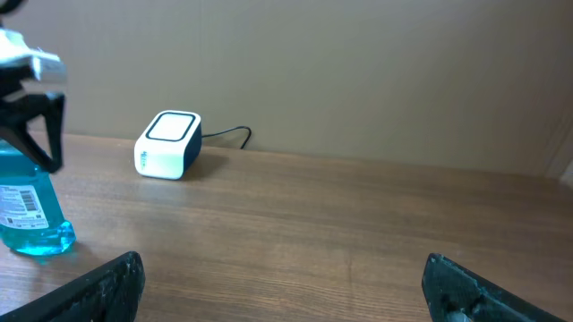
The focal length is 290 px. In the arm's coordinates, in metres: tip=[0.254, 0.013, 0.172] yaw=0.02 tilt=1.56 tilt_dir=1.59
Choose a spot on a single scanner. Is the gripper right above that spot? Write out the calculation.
Single scanner: at (167, 144)
Going straight down, the gripper lands: below the image
Gap right in the image ≈ -0.190 m
Gap up in the image ≈ 0.386 m
Image right, in the arm's axes = (cos(yaw), sin(yaw)) = (cos(0.02), sin(0.02)) = (1.000, 0.020)
Image up, in the arm's axes = (-sin(yaw), cos(yaw)) = (-0.020, 1.000)
Move = gap right * image right + gap up * image up = -0.190 * (1.000, 0.020) + 0.386 * (-0.020, 1.000) = (-0.198, 0.382) m
Goal = tip + move = (0.254, 0.013) + (-0.198, 0.382) = (0.056, 0.395) m
Length of the move = sqrt((-0.198)^2 + 0.382^2) = 0.430 m
Lined up (within 0.02 m)? 0.430 >= 0.02, so no
